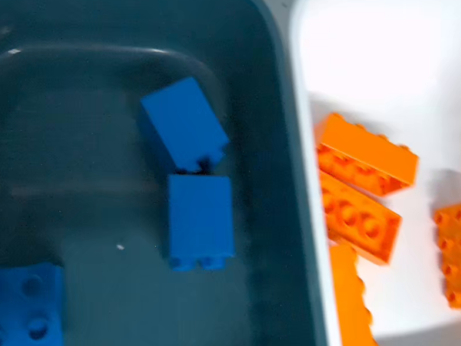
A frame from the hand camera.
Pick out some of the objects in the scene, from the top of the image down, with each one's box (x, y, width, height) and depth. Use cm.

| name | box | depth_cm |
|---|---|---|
| orange toy brick | [316, 114, 103, 83] | 23.0 |
| orange toy brick | [320, 172, 82, 92] | 24.3 |

